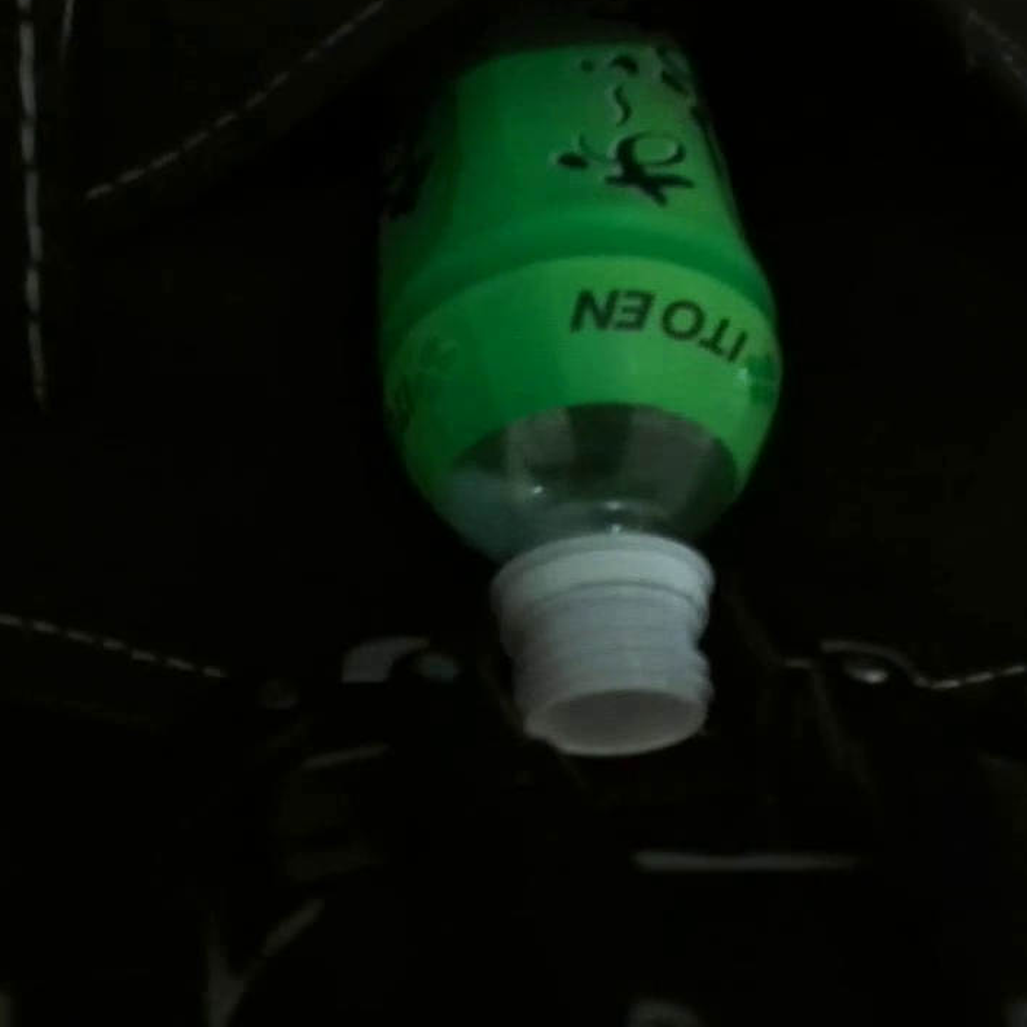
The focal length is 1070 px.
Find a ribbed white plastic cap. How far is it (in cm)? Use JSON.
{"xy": [599, 595], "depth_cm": 15.3}
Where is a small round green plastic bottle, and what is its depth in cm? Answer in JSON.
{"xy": [580, 344], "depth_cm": 16.0}
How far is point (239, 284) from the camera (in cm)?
19.7
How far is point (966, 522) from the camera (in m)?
0.18
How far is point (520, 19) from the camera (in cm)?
19.2
